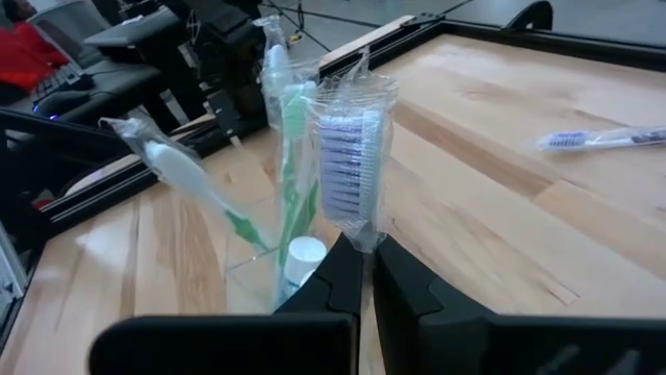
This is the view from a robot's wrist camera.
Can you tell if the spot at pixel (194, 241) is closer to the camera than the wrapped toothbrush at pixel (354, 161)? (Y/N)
N
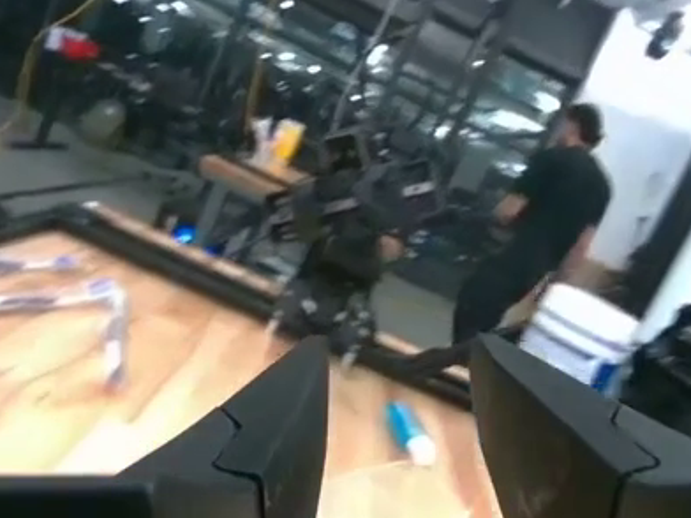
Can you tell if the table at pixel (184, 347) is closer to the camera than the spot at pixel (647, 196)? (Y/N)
Y
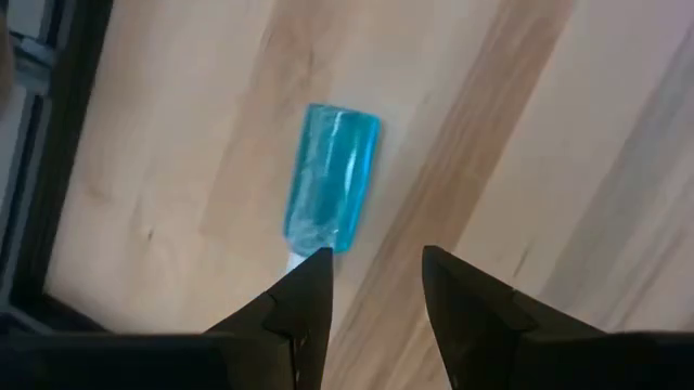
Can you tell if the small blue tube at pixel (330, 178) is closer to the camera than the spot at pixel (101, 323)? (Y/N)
Y
